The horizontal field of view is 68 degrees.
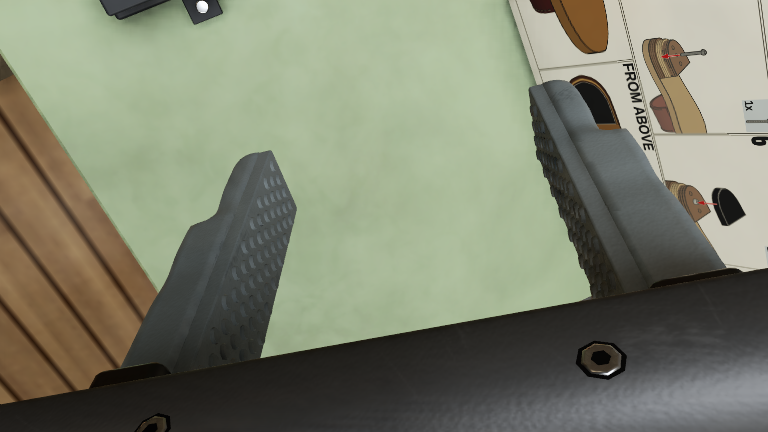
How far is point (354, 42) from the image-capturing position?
1.554 ft

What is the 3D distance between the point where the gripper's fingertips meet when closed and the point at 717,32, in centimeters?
33.9

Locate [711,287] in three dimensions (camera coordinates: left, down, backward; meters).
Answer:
(-0.035, 0.008, -0.061)

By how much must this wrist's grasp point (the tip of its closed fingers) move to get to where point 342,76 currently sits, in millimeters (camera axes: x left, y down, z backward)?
(40, -100, -331)

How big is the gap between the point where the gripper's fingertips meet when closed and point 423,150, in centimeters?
37.8

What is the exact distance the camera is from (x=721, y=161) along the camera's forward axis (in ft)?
1.46

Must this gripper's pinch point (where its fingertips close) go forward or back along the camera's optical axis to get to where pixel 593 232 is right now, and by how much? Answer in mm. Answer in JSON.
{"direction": "back", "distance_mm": 57}

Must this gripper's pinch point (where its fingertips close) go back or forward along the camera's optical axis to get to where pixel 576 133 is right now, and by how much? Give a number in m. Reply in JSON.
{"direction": "back", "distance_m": 0.036}

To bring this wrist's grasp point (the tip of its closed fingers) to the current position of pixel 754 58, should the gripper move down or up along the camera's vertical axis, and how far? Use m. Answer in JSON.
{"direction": "up", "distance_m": 0.088}

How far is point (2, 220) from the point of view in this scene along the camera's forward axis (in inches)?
50.40

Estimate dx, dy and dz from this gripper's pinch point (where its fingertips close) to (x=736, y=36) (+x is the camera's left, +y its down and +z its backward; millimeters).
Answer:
(-228, -102, -229)

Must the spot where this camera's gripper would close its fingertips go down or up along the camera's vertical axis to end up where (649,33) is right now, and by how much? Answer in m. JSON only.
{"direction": "up", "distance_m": 0.116}

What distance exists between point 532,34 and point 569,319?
1.536ft

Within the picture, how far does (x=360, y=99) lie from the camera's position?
0.49 meters

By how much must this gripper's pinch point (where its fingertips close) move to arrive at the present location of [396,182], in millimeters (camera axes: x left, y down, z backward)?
(-6, -14, -381)

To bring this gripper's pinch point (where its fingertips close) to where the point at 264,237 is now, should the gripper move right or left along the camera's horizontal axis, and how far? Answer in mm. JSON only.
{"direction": "left", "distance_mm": 33}

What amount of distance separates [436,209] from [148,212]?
260 mm

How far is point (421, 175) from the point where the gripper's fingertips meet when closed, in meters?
0.39

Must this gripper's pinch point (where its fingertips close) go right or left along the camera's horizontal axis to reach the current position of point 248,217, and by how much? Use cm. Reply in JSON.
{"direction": "left", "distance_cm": 3.5}

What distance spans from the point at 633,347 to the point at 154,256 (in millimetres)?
506
